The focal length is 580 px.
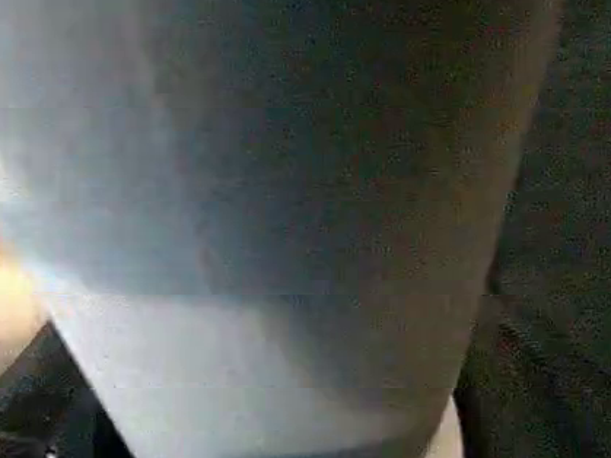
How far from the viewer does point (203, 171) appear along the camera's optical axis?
0.136ft

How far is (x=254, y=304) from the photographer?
0.049 meters

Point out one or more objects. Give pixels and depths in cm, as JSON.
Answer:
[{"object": "leg", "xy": [257, 234], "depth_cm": 4.5}]

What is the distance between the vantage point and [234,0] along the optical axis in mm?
36

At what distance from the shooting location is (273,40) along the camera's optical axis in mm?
38

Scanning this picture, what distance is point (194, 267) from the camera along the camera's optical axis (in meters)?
0.047

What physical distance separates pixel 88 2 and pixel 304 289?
2.7 centimetres

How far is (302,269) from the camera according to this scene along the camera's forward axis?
0.156 ft

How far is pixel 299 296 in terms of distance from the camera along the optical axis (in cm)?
4.9

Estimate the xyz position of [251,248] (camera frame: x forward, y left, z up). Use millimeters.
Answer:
(46, 4, -2)

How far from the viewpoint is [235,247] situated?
4.6 cm

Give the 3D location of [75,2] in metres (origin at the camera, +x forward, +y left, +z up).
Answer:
(0.035, 0.014, 0.014)
